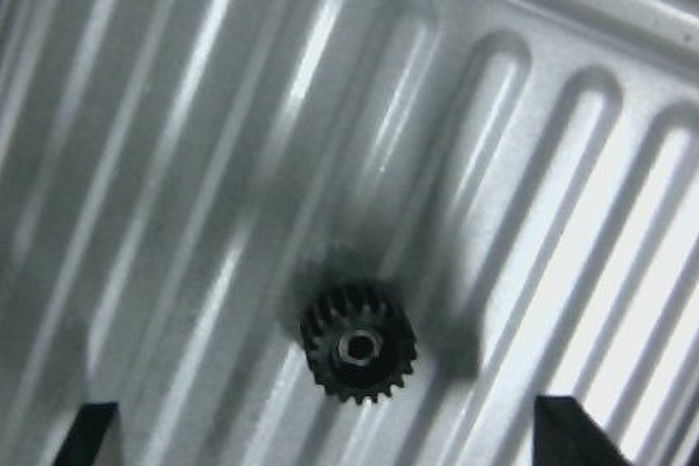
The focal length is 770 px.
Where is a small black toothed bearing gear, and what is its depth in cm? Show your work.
Location: (356, 334)
Edges: (333, 287), (381, 394)
Size in pixels = √((381 − 333)² + (394 − 287)²) = 117 px
True size ≈ 2.3 cm
Distance from the camera = focal length × true size / size in pixels = 770 × 2.3 / 117 = 15.1 cm
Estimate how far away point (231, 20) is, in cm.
14.9
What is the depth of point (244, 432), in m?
0.164
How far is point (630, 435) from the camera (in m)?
0.169
